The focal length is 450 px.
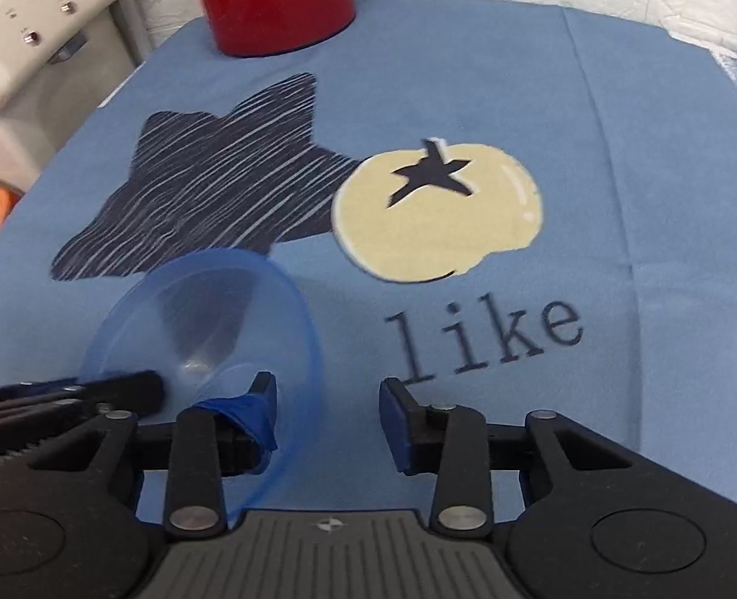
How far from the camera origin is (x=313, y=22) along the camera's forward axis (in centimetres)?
32.8

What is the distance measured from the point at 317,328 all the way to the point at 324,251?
42 mm

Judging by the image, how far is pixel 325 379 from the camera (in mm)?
182

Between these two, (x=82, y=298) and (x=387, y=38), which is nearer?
(x=82, y=298)

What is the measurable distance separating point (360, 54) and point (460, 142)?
13.3cm

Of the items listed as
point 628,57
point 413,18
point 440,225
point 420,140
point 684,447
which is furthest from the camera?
point 413,18

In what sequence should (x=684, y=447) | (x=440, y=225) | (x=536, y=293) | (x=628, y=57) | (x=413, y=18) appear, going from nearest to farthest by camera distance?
(x=684, y=447) < (x=536, y=293) < (x=440, y=225) < (x=628, y=57) < (x=413, y=18)

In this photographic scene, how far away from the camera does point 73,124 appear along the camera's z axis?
0.43 meters

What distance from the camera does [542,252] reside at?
206 mm

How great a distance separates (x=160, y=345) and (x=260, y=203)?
0.355 ft

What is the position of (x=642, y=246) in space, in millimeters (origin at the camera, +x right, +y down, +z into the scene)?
(139, -25, 200)

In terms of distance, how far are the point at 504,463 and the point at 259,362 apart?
0.11 m

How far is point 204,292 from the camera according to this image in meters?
0.16

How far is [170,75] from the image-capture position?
13.67 inches

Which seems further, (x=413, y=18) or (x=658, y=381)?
(x=413, y=18)

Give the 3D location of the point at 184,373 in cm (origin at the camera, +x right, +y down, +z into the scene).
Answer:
(-7.4, 3.1, 17.3)

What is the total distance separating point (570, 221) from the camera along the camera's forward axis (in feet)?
0.70

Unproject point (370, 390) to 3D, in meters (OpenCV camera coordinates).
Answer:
(0.001, 0.036, 0.181)

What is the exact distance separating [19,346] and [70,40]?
34.6 centimetres

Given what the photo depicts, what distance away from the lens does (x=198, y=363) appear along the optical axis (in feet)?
0.58

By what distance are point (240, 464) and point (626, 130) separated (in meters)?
0.28

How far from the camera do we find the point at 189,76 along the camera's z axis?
0.34 metres
